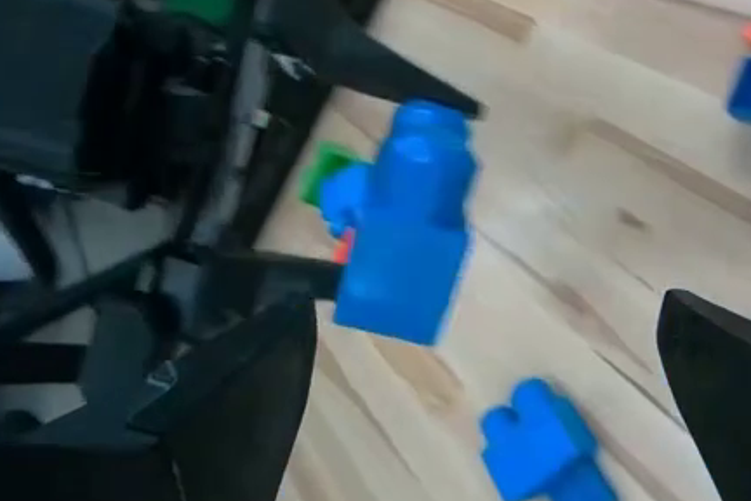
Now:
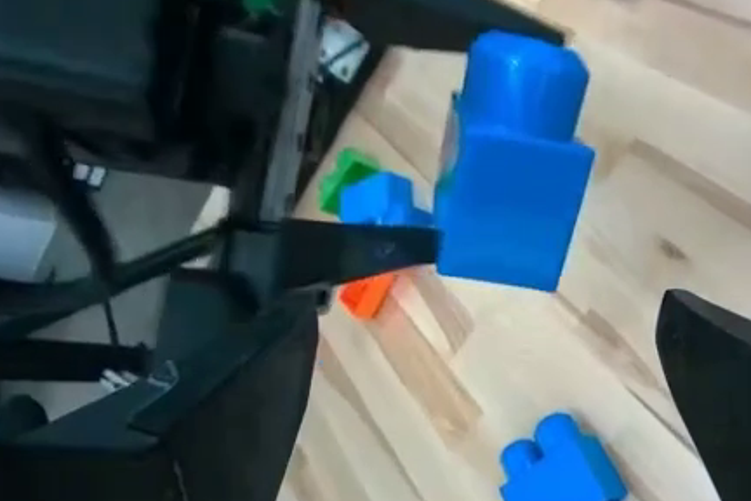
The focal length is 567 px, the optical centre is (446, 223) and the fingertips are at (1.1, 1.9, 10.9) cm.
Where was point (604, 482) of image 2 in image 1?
[576, 439]
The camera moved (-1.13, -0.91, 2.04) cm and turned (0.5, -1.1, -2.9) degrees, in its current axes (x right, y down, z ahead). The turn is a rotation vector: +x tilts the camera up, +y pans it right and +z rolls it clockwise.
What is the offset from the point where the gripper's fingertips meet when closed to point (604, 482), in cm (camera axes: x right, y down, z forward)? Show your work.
Match in image 1: (576, 439)
Lens distortion: small
Corrected for the turn = (576, 439) rotated by (-0.5, 1.1, 2.9) degrees = (577, 452)
Shift in y = 452 - 482 = -30 px
Pixels from centre = 452 - 223 = 229 px
Depth = (focal length · move down - pixels from centre · move ahead) / shift = (567 · (-0.91) - 229 · 2.04) / (-30) = (-515.97 - 467.16) / (-30) = -983.13 / (-30) = 32.8 cm
Right of the camera = (x - centre x) · depth / focal length = (604 - 446) · 32.8 / 567 = 9.1 cm
Down from the camera = (y - centre y) · depth / focal length = (482 - 223) · 32.8 / 567 = 15.0 cm
Offset = (right, down, depth) - fingertips = (9.1, 15.0, 32.8) - (1.1, 1.9, 10.9) = (8.0, 13.1, 21.9) cm
Between the fingers? no
